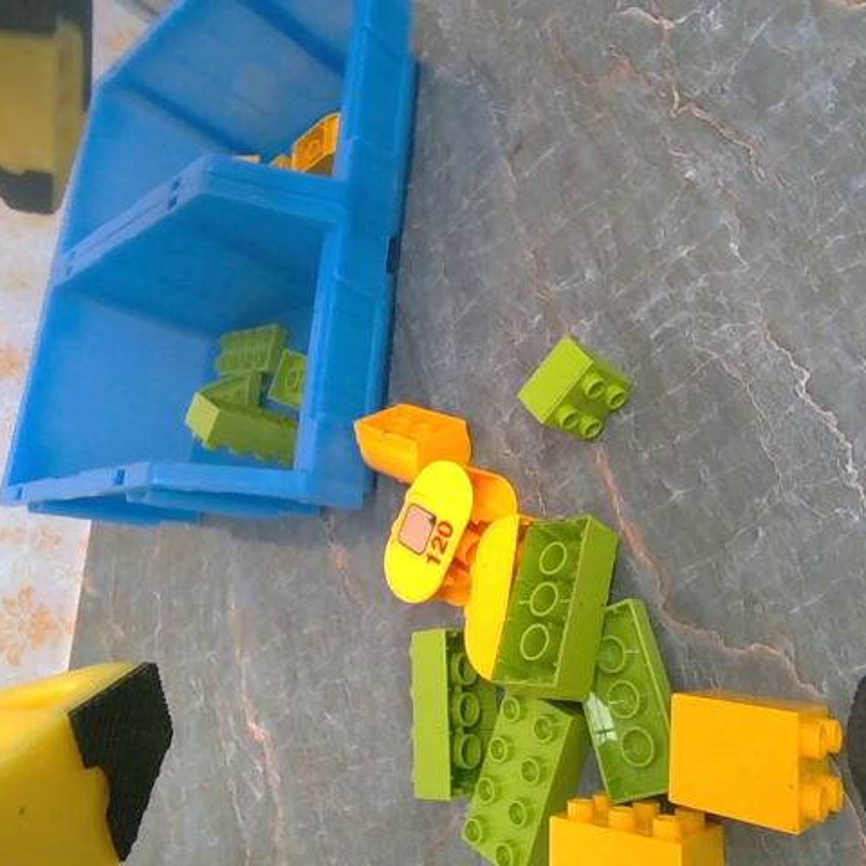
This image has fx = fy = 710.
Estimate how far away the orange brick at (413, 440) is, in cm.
34.5
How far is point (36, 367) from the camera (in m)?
0.447
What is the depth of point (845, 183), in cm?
25.5
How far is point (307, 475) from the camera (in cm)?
32.5
